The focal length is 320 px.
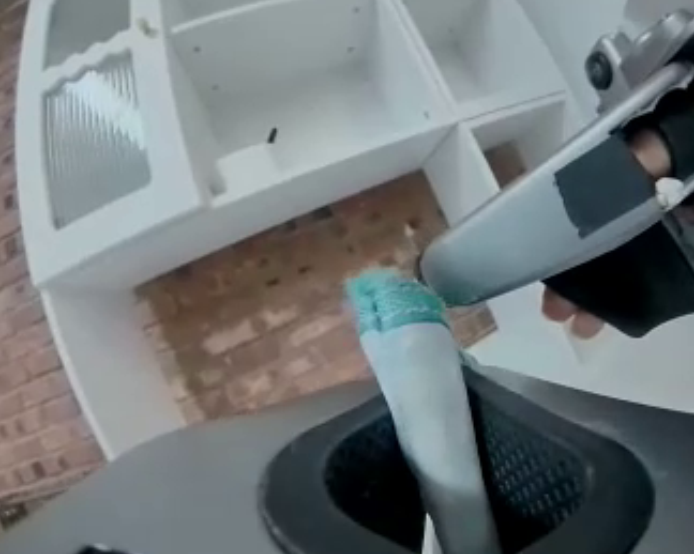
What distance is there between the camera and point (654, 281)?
0.303ft

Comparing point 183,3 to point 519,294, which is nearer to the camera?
point 519,294

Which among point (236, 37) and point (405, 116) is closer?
point (236, 37)

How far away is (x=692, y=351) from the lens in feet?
1.067

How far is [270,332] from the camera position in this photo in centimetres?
75.1

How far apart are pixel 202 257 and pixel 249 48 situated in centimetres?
45.1

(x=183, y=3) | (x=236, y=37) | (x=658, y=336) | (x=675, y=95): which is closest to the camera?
(x=675, y=95)

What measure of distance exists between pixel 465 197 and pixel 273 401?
60.4 centimetres

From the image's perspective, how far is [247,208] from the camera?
0.501 metres

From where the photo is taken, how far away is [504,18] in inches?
20.32

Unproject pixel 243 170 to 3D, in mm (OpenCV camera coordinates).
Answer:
(-157, -150, 465)

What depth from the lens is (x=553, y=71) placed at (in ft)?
1.579

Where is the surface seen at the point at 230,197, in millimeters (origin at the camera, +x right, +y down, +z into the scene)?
(-164, -104, 448)

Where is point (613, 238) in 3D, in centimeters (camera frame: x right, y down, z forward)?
(6.8, -0.7, 6.5)

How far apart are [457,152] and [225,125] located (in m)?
0.504

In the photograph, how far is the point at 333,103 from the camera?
68.8cm

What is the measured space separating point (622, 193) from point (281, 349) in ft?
2.449

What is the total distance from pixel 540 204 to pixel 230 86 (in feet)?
2.460

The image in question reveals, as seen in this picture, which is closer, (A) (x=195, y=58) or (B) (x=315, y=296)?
(A) (x=195, y=58)

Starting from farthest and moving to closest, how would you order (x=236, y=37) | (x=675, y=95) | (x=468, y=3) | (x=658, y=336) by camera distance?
(x=468, y=3) → (x=236, y=37) → (x=658, y=336) → (x=675, y=95)

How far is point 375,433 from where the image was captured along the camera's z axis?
0.290 ft

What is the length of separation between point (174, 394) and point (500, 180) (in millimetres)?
924

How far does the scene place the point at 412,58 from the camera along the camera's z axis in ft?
1.558
